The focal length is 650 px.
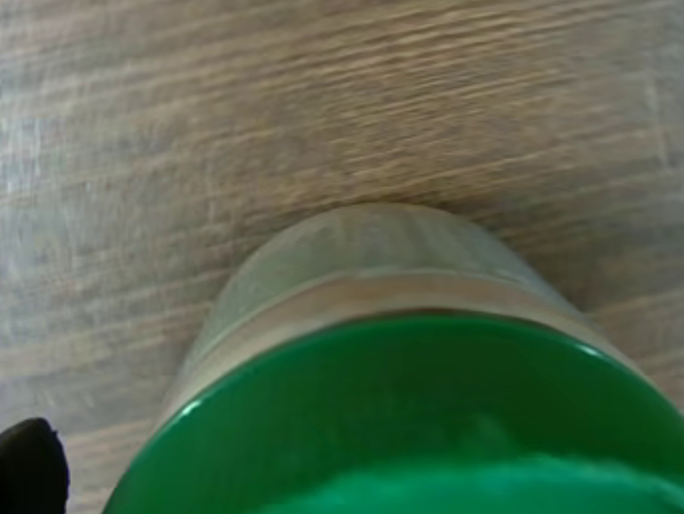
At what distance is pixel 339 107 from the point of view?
0.116 m

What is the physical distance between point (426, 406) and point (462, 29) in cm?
7.6

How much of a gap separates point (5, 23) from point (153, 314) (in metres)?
0.057

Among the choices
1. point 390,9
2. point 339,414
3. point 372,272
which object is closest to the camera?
point 339,414

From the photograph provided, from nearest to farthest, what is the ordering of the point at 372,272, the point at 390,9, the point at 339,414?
the point at 339,414, the point at 372,272, the point at 390,9

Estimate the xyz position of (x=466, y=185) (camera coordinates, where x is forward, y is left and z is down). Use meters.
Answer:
(0.120, -0.023, -0.013)

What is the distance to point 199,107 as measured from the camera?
0.381ft

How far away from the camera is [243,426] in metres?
0.065

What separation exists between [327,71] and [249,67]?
0.045 feet

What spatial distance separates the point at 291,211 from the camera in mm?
121

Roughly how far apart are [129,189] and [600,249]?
0.293ft

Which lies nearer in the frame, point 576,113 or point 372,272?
point 372,272

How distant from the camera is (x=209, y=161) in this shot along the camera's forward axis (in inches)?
4.67

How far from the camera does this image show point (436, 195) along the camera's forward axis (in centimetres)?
12.1

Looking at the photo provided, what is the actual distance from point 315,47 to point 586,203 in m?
0.058

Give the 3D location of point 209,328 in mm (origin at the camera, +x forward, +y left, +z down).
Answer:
(107, 21, 11)

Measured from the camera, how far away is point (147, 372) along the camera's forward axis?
0.129 metres

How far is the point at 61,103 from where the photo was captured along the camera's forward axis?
0.116 metres

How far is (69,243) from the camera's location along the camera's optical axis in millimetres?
122

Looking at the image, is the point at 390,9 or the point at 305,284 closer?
the point at 305,284

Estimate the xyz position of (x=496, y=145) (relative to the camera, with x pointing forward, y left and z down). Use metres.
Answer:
(0.118, -0.029, -0.021)

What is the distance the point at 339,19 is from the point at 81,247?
2.46 inches

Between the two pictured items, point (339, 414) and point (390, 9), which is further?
point (390, 9)
